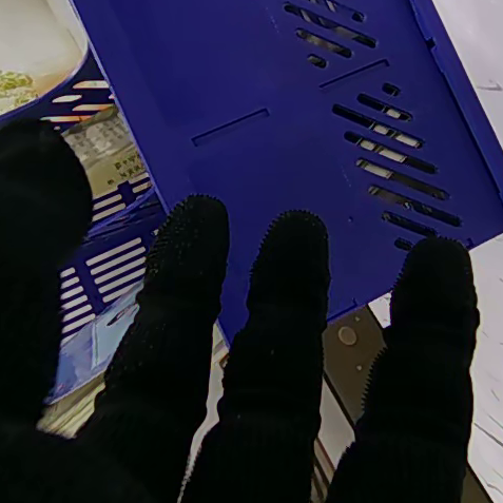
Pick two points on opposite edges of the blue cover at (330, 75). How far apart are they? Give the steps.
Physical size ≈ 12.5 cm
Opposite edges: (145, 163), (441, 23)
Apparent size = √((441 - 145)² + (163 - 23)²) = 327 px
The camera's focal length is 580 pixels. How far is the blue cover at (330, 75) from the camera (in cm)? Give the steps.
Distance = focal length × physical size / apparent size = 580 × 12.5 / 327 = 22.2 cm
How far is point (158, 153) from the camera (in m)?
0.20
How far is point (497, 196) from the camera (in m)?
0.22
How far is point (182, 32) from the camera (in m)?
0.21
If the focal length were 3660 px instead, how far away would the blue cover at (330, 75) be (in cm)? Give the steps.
Distance = focal length × physical size / apparent size = 3660 × 12.5 / 327 = 139.9 cm
